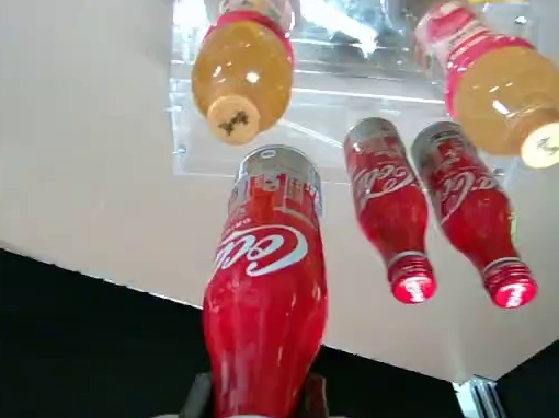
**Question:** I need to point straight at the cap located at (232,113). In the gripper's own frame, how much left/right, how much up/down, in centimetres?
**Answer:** left: 2.1; up: 11.9

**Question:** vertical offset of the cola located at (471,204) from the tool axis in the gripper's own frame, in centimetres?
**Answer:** up: 7.1

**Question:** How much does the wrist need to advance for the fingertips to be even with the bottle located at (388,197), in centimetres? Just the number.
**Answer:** 15.1

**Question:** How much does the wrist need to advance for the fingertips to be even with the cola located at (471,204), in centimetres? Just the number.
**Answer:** 15.6

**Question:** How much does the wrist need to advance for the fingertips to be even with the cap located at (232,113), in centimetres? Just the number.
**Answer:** 8.7

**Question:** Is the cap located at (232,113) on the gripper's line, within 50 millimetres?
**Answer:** No

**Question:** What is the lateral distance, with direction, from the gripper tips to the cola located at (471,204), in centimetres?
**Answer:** right: 13.8

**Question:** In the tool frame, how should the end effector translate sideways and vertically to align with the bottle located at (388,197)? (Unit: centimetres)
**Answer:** right: 7.8; up: 7.5

